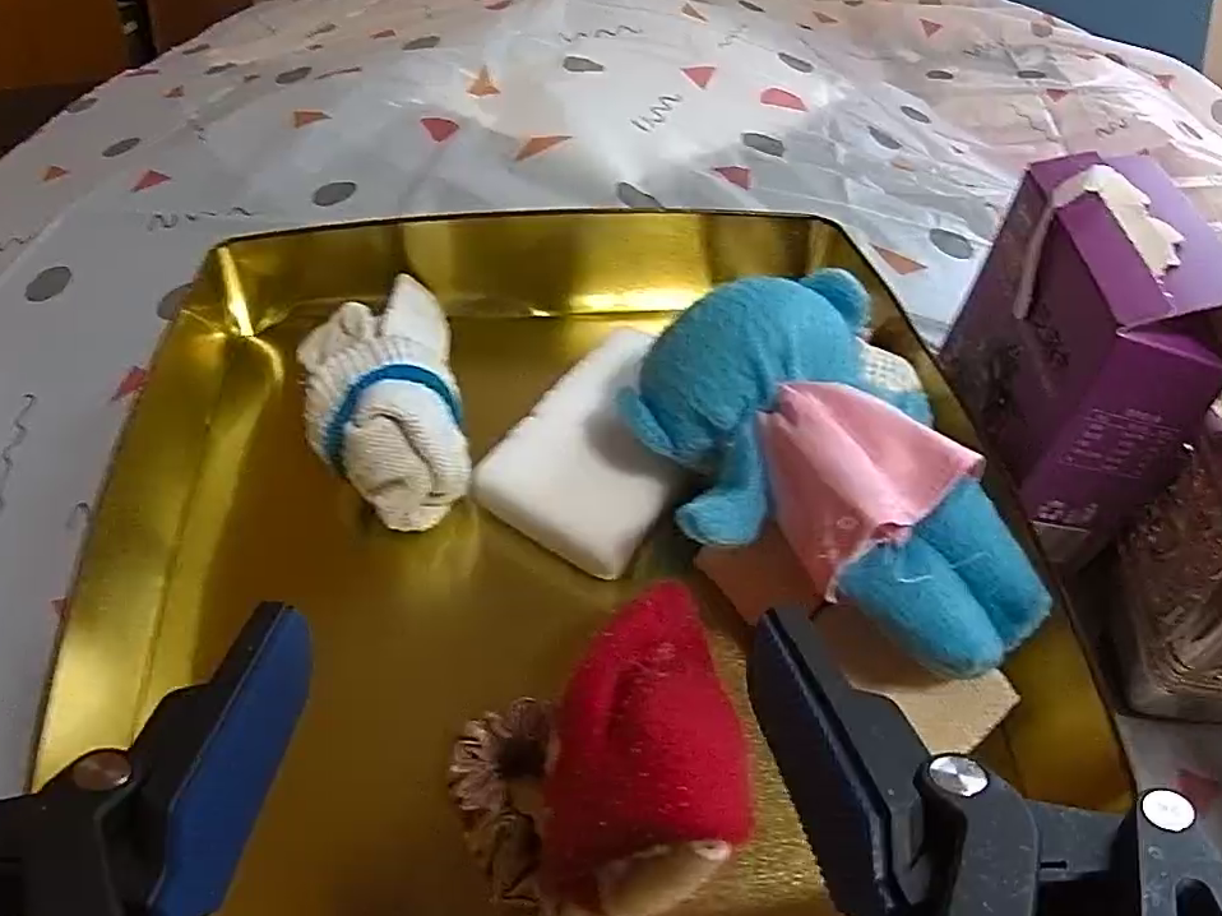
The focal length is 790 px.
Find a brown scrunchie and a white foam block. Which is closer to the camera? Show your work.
Brown scrunchie: at (500, 769), depth ≈ 19.8 cm
White foam block: at (577, 463), depth ≈ 26.1 cm
Depths: 19.8 < 26.1
Closer: brown scrunchie
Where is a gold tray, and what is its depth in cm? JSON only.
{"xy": [149, 533], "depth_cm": 24.1}
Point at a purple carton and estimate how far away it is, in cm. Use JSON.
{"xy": [1093, 342], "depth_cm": 19.0}
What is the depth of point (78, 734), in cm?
17.1
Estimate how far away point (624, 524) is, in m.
0.248
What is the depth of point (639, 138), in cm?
46.9
